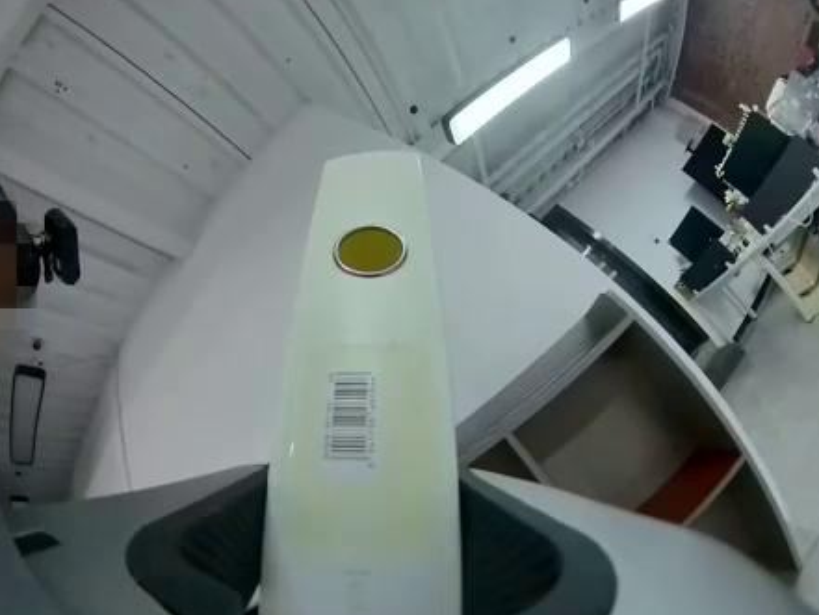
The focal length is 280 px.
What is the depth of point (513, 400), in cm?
48.3
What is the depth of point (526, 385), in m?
0.480
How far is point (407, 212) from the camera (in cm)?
11.5
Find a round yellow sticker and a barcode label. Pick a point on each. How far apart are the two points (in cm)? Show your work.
Round yellow sticker: at (372, 249), depth ~ 11.0 cm
Barcode label: at (351, 415), depth ~ 8.9 cm
Gap across the image ~ 6.0 cm
Depth gap = 11.0 - 8.9 = 2.1 cm
Straight-line distance = sqrt(gap across the image**2 + depth gap**2) = sqrt(6.0**2 + 2.1**2) = 6.4 cm
